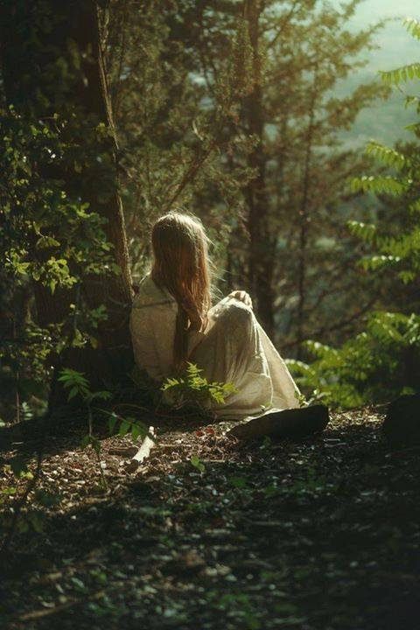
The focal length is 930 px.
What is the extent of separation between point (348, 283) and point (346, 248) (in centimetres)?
106

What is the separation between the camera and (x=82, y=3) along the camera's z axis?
4.41 meters

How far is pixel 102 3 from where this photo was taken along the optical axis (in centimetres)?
844

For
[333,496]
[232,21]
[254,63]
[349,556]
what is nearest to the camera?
[349,556]

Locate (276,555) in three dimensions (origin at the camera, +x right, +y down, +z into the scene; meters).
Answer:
(0.30, 1.07, 4.17)

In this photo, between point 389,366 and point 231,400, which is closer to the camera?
point 231,400

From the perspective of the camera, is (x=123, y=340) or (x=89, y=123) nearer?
(x=89, y=123)

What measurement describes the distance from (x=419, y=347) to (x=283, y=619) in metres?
11.3

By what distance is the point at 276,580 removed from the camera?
3.90m

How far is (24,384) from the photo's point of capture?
14.6 ft

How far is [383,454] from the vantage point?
18.0 ft

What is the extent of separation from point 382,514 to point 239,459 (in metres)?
1.51

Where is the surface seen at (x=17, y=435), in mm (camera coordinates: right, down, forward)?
(-1022, 640, 4957)

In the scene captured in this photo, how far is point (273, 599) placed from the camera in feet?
12.3

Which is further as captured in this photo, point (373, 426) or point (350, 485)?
point (373, 426)

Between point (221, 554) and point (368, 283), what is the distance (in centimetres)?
1685

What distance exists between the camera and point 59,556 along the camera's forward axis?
4.39 meters

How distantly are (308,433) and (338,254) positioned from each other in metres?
14.9

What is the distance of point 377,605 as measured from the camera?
3.55 m

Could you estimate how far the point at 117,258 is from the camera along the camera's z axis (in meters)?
7.81

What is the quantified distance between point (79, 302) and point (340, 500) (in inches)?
65.6

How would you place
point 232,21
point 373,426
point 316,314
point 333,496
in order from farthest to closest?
point 316,314
point 232,21
point 373,426
point 333,496

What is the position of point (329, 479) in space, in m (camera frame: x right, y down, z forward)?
(0.66, 0.91, 5.14)
